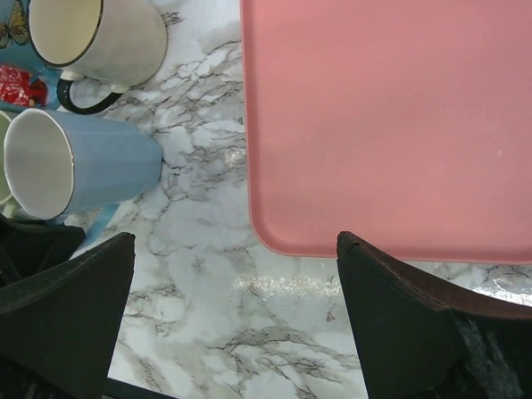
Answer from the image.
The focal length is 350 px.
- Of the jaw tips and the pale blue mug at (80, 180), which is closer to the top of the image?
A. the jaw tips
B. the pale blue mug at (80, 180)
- B
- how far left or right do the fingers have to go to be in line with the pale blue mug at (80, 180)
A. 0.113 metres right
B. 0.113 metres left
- B
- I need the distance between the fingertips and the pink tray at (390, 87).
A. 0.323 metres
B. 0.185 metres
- B
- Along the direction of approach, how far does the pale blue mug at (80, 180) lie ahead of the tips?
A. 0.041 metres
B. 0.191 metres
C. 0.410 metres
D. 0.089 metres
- D
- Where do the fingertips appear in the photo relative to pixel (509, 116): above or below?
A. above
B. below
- B
